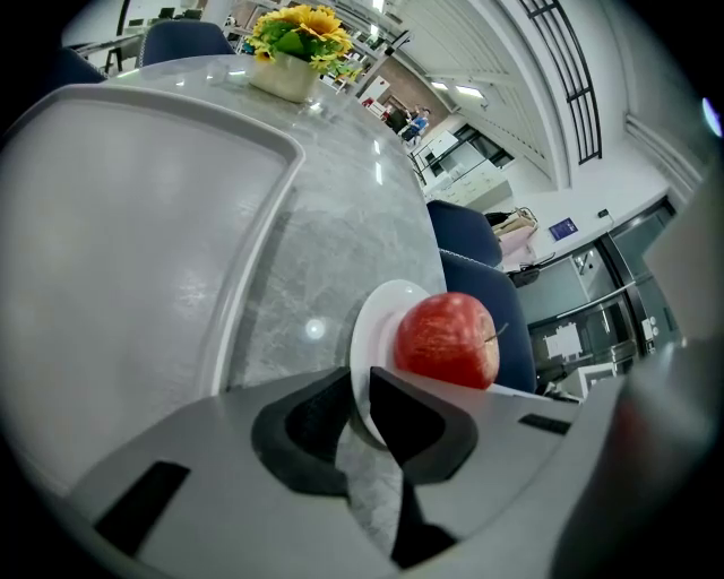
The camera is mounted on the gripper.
measured distance the red apple at pixel [447, 338] to the surface at [352, 138] (inches) = 14.7
sensor-to-surface at [389, 169] distance (inches) = 12.4
range the small white plate at pixel [379, 312] to the surface at [289, 337] (inches) = 2.9
